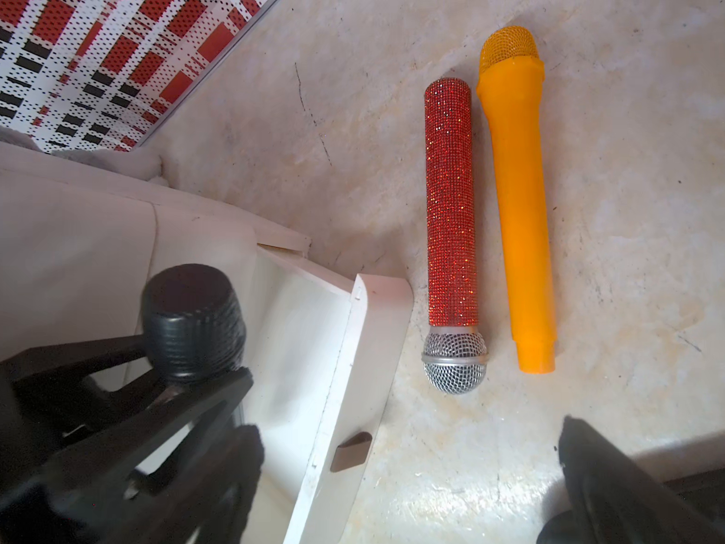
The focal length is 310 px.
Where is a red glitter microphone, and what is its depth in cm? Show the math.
Position in the image: (455, 351)
Edge pixels: (454, 78), (454, 394)
Apparent size = 394 - 78 = 316 px
Actual size ≈ 23.3 cm
Distance from the camera = focal length · actual size / apparent size = 310 · 23.3 / 316 = 22.9 cm
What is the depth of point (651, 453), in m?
0.21
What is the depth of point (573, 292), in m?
0.23
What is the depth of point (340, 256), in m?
0.34
